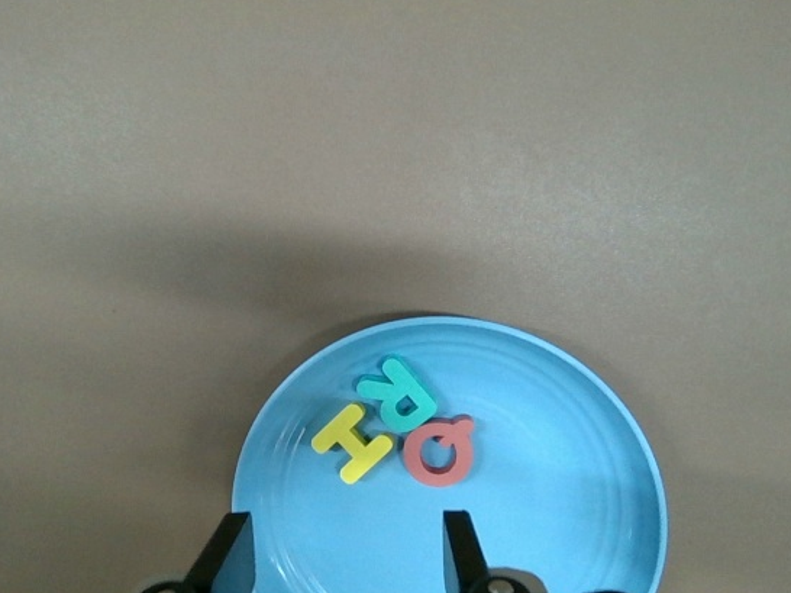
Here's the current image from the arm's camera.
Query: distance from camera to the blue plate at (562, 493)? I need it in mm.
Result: 264
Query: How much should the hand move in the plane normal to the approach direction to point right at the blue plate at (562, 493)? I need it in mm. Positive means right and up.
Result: [96, -29]
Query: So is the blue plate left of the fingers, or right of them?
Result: right
